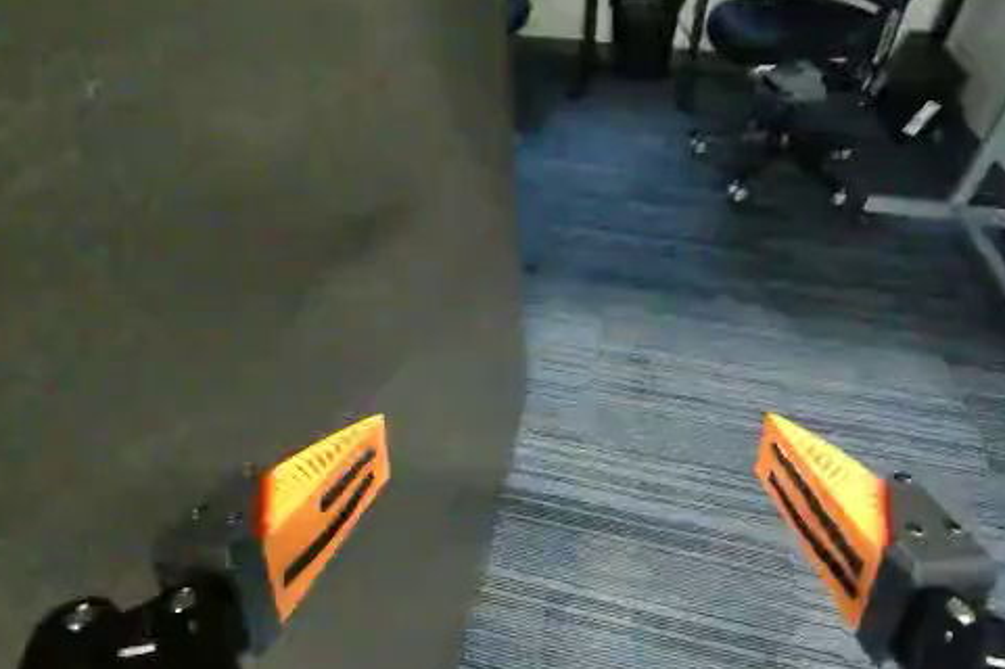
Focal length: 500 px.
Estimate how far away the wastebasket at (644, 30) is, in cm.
249.2
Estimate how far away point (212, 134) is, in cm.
21.8
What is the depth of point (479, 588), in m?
0.90
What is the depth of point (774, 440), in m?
0.17
